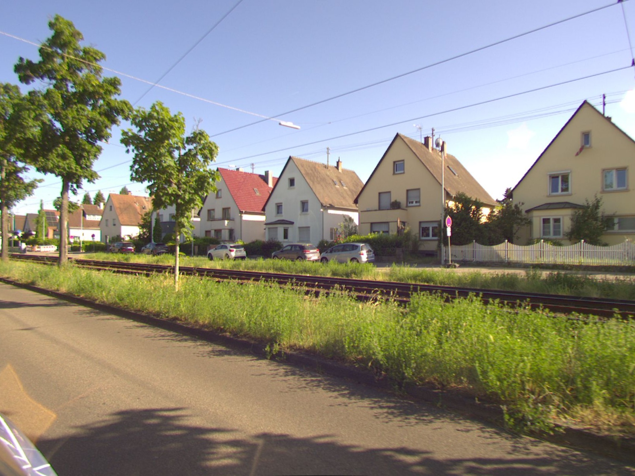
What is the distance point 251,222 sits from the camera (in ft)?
167

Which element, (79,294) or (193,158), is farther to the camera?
(79,294)

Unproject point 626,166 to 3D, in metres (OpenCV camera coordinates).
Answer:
(18.71, -4.24, 23.65)

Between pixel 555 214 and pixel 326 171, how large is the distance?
26868 millimetres

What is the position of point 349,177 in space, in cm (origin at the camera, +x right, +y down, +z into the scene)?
(418, -763, 5083)

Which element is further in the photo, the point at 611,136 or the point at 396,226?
the point at 396,226

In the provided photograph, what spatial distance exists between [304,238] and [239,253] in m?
9.51

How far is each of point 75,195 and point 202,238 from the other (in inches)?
1548

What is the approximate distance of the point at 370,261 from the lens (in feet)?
82.0

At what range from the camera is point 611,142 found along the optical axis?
24.2 m

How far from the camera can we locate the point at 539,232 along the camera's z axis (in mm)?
25601

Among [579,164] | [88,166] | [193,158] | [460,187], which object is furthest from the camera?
[460,187]

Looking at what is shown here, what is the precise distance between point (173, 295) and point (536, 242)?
24.6 m

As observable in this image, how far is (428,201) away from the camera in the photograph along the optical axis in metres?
32.2

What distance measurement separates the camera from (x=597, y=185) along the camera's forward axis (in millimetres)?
24595

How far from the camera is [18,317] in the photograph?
848 cm

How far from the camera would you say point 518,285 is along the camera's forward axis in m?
11.9

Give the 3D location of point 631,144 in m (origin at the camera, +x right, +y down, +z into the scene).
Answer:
(18.90, -5.43, 23.52)

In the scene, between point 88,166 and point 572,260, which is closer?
point 88,166

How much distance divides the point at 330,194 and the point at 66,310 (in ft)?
117

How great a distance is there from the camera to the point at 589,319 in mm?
8209

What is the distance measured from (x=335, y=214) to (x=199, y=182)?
32.8 meters

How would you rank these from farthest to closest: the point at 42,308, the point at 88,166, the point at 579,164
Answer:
1. the point at 579,164
2. the point at 88,166
3. the point at 42,308
